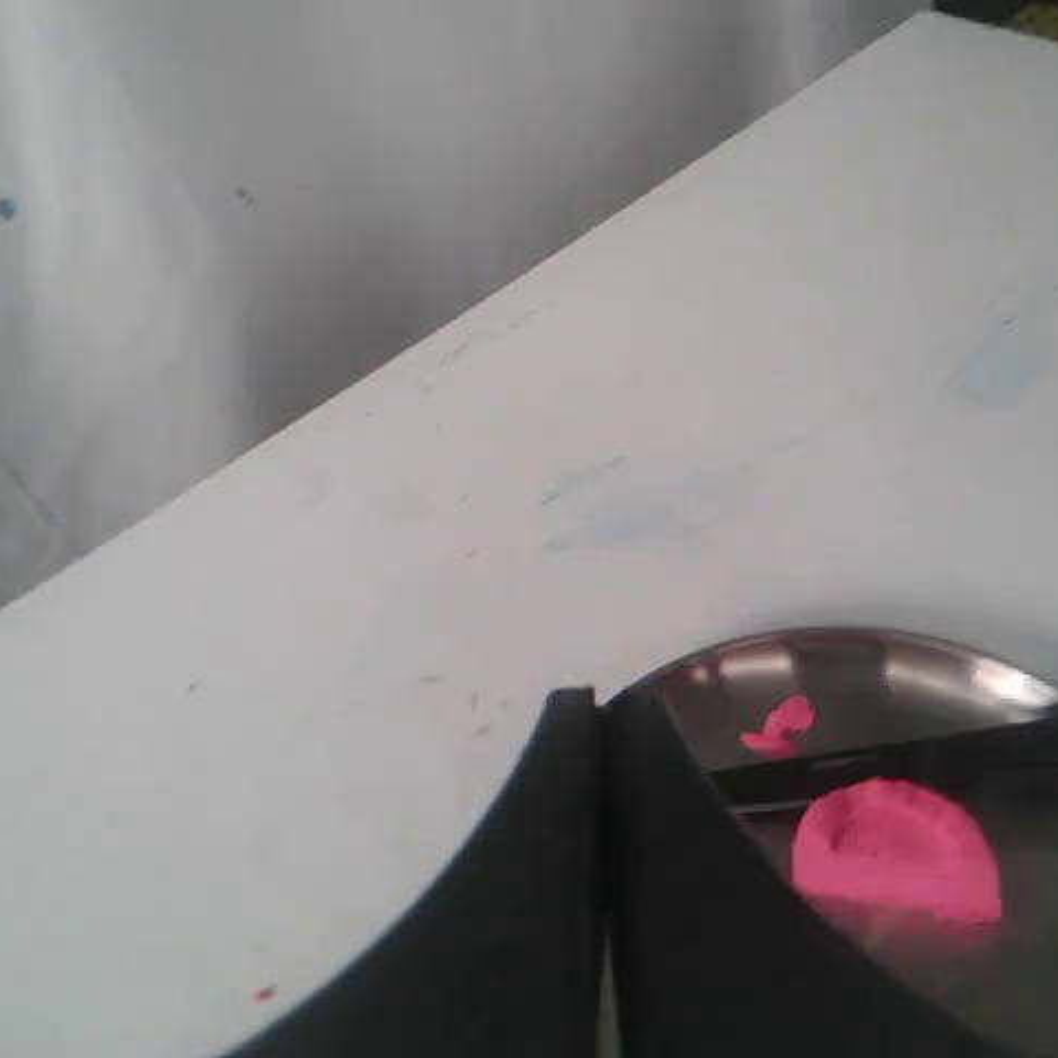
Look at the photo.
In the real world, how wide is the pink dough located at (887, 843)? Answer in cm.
4.1
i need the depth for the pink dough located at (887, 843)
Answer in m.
0.373
